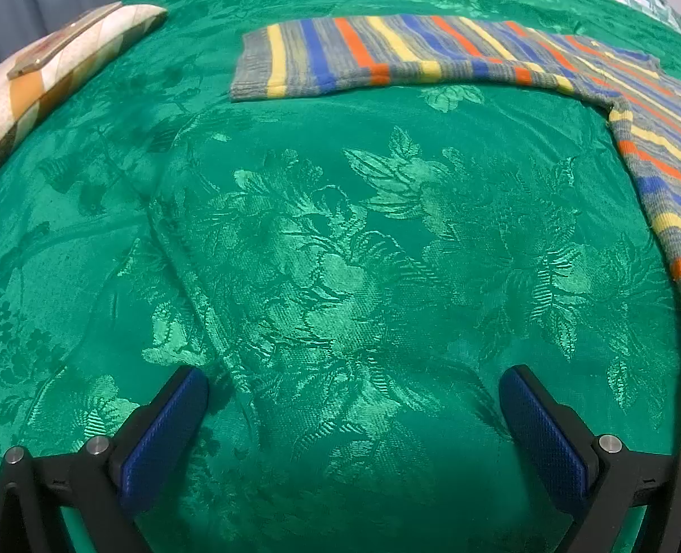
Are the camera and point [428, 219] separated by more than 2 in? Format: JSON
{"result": true}

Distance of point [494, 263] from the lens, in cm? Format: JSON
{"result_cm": 10.3}

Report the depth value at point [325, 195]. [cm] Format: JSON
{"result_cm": 12.0}

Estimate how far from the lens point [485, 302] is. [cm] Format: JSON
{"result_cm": 9.6}

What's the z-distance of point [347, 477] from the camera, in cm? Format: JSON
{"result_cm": 7.5}

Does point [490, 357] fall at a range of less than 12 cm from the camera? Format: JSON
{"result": true}

